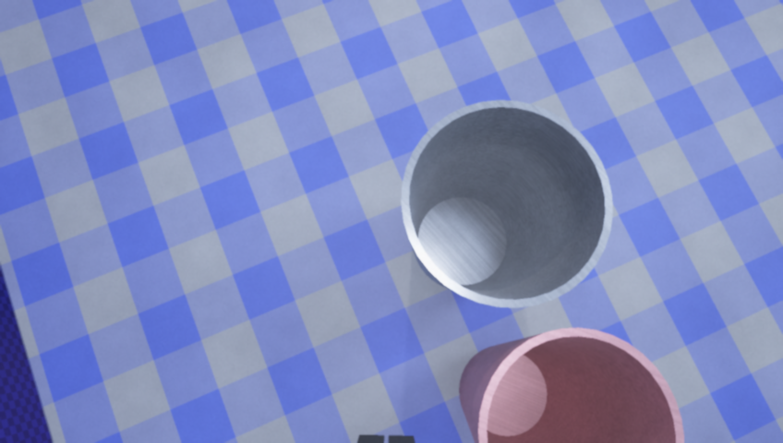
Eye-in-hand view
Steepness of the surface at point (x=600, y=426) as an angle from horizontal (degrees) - 84°
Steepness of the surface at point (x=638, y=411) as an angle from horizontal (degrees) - 84°
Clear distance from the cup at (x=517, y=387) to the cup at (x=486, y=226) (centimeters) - 1 centimetre
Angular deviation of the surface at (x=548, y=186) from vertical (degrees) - 7°
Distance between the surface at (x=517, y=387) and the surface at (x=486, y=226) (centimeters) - 9 centimetres
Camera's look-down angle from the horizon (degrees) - 79°
